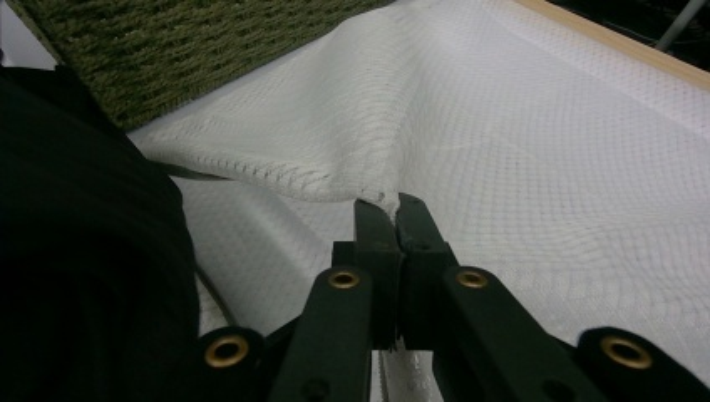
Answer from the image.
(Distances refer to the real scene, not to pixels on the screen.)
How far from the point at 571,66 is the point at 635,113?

0.068 m

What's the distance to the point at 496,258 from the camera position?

0.213 m

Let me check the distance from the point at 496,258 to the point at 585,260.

0.052 m

